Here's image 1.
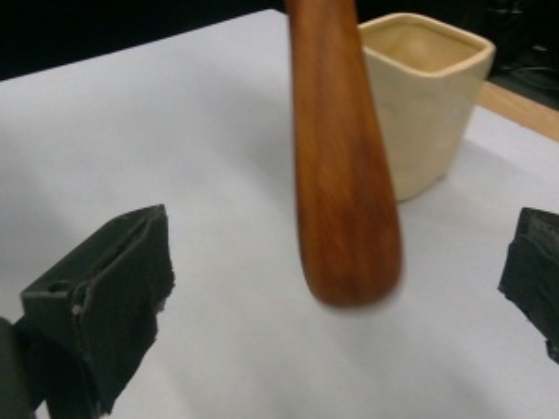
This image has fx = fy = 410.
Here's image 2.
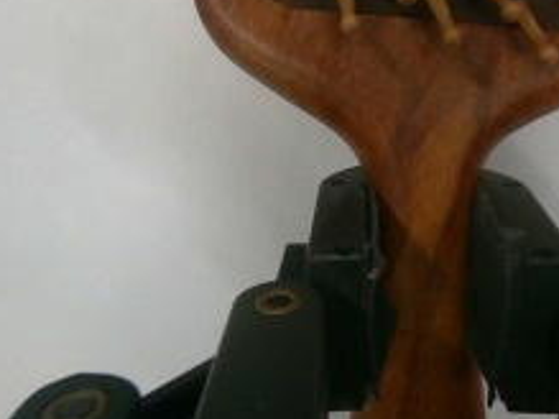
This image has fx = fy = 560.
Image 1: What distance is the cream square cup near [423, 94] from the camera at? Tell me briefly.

0.239 m.

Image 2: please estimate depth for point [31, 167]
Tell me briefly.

Depth: 0.171 m.

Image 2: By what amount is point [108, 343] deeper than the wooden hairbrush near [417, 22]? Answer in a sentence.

It's 0.088 m deeper.

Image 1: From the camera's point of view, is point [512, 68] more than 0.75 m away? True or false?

true

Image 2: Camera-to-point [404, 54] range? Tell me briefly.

0.075 m from the camera.

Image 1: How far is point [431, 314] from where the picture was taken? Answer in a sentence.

The camera is 0.245 m from point [431, 314].

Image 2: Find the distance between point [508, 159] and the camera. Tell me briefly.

Looks like 0.160 m.

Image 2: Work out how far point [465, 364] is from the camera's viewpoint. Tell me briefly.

Roughly 0.080 m.

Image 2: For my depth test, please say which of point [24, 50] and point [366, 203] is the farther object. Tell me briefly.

Probably point [24, 50].

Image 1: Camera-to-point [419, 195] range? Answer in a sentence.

I'd estimate 0.319 m.

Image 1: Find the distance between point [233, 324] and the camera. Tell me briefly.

Somewhere near 0.243 m.

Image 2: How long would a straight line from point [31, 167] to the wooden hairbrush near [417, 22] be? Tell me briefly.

Approximately 0.132 m.

